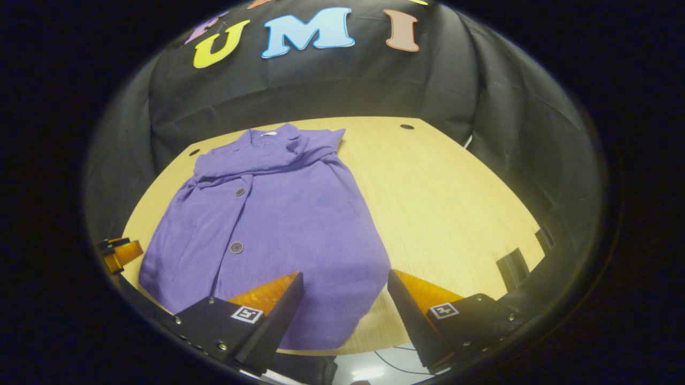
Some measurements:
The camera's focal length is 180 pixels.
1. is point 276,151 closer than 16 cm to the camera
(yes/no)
No.
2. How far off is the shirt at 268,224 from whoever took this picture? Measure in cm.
23.6
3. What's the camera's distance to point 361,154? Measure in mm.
383
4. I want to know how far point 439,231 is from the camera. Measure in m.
0.221
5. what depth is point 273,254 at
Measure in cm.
19.9
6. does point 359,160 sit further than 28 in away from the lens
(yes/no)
No.
